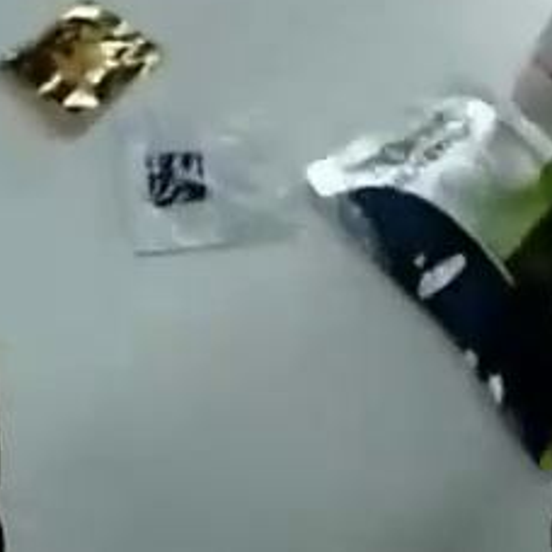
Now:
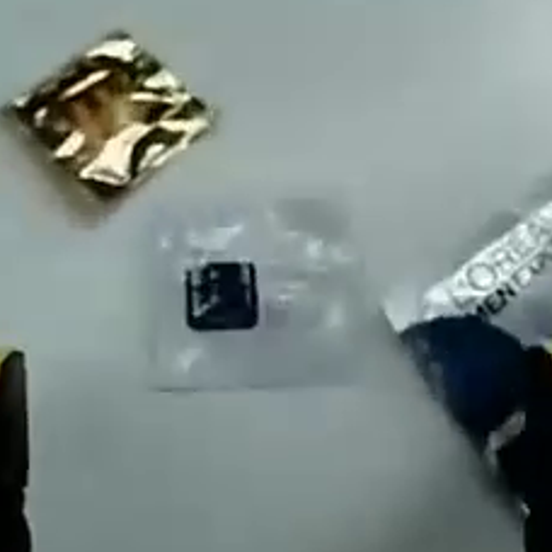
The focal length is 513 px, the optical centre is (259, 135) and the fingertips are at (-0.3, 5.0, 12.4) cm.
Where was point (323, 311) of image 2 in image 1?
[259, 184]
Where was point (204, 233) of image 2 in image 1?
[160, 135]
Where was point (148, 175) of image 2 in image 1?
[114, 98]
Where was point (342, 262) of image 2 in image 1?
[275, 150]
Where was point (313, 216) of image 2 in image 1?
[248, 119]
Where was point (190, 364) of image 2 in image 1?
[154, 231]
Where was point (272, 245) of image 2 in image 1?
[215, 141]
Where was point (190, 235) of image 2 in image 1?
[149, 137]
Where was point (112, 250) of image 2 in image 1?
[89, 155]
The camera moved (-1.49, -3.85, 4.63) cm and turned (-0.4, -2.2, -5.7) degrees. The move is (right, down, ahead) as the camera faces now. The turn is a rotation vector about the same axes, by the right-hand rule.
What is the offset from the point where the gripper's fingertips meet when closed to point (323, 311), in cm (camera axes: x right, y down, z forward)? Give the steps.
In image 1: (259, 184)
Lens distortion: small
Without the rotation = (259, 184) rotated by (0.4, 2.2, 5.7) degrees = (274, 181)
Parallax in y = 181 - 311 = -130 px
Pixels from centre = 181 - 135 = 46 px
Depth = (focal length * move down - pixels from centre * move ahead) / parallax = (513 * (-3.85) - 46 * 4.63) / (-130) = (-1975.05 - 212.98) / (-130) = -2188.03 / (-130) = 16.8 cm
Right of the camera ~ 2.2 cm
Down from the camera ~ 6.0 cm
From the fingertips = (right, down, depth) - fingertips = (2.2, 6.0, 16.8) - (-0.3, 5.0, 12.4) = (2.5, 1.0, 4.4) cm
Would the fingertips close on that exact spot? no
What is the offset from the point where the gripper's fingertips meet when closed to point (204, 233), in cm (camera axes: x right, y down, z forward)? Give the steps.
In image 1: (160, 135)
Lens distortion: small
Without the rotation = (160, 135) rotated by (0.4, 2.2, 5.7) degrees = (181, 123)
Parallax in y = 123 - 233 = -110 px
Pixels from centre = 123 - 135 = -12 px
Depth = (focal length * move down - pixels from centre * move ahead) / parallax = (513 * (-3.85) - (-12) * 4.63) / (-110) = (-1975.05 - (-55.56)) / (-110) = -1919.49 / (-110) = 17.4 cm
Right of the camera = (x - centre x) * depth / focal length = (204 - 259) * 17.4 / 513 = -1.9 cm
Down from the camera = (y - centre y) * depth / focal length = (233 - 135) * 17.4 / 513 = 3.3 cm
From the fingertips = (right, down, depth) - fingertips = (-1.9, 3.3, 17.4) - (-0.3, 5.0, 12.4) = (-1.6, -1.7, 5.0) cm
Would the fingertips close on that exact spot? no
